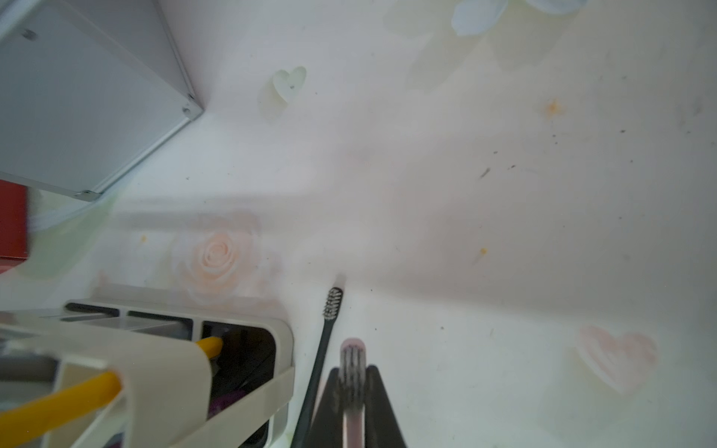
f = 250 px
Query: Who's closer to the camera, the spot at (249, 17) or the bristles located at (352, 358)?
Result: The bristles located at (352, 358)
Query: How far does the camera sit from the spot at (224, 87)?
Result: 25.2 centimetres
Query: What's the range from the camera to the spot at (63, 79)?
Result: 17.8 centimetres
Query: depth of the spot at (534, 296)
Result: 15.9 centimetres
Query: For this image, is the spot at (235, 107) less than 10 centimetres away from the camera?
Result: No
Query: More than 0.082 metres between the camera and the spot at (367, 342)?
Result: Yes
